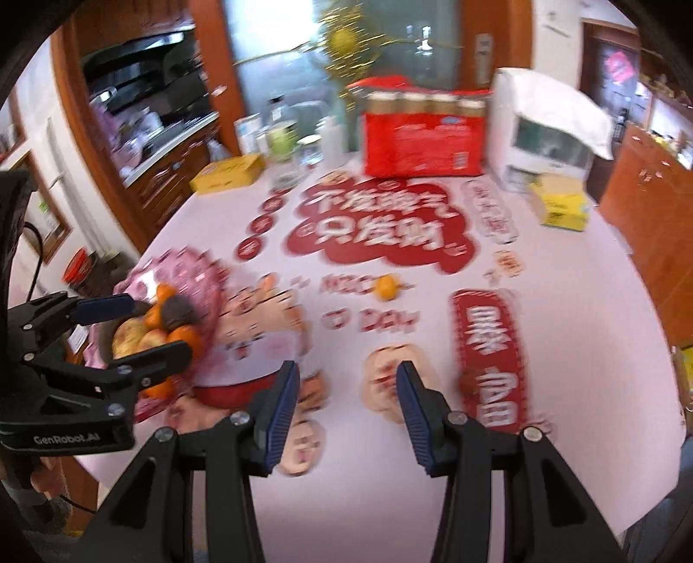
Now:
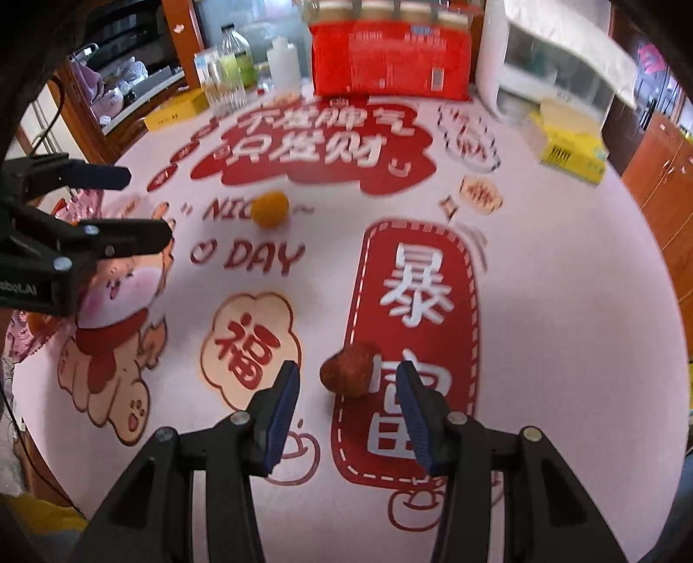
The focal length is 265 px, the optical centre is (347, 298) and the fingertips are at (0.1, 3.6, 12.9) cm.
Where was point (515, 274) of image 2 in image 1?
[540, 314]
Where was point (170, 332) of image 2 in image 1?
[330, 380]
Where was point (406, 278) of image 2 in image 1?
[479, 327]
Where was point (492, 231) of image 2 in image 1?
[521, 287]
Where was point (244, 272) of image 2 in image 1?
[379, 333]
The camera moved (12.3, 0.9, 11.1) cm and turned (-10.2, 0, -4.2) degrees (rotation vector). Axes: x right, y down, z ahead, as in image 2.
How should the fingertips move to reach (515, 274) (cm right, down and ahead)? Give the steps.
In image 1: (540, 314)
Lens distortion: too large to triangulate
Depth by eye ~ 19.5 cm
Right of the camera ~ 14.4 cm
Down from the camera ~ -2.1 cm
From the fingertips = (right, down, depth) - fingertips = (14.4, -2.1, 19.5) - (0.1, 3.6, 12.9) = (14.3, -5.7, 6.6) cm
Would the fingertips close on that exact spot? no
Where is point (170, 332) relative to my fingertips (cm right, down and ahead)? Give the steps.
In image 1: (330, 380)
Lens distortion: too large to triangulate
Depth by eye ~ 18.7 cm
Right of the camera ~ -15.0 cm
Down from the camera ~ 2.9 cm
From the fingertips = (right, down, depth) - fingertips = (-15.0, 2.9, 18.7) - (0.1, 3.6, 12.9) = (-15.1, -0.7, 5.8) cm
Would the fingertips close on that exact spot? no
